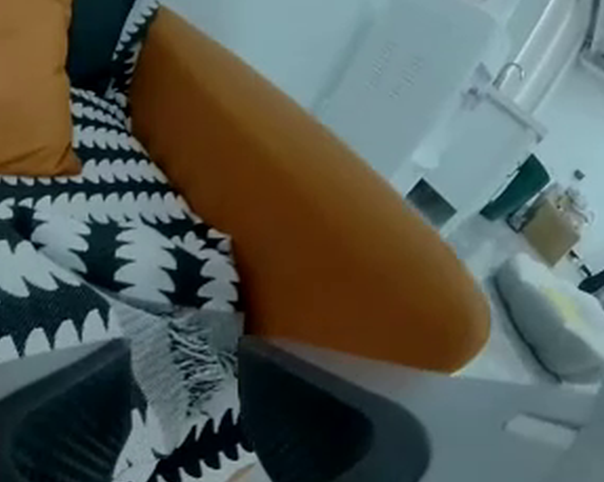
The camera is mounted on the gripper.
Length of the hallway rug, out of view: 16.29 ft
Query: Is the sofa at (297, 179) nearer than 400 millimetres to the camera or not?
Result: Yes
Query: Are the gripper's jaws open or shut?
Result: Open
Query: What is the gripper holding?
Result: Nothing that can be seen
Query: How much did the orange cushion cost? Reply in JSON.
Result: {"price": null, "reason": "can't tell from the photo"}
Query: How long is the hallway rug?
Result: 16.29 ft
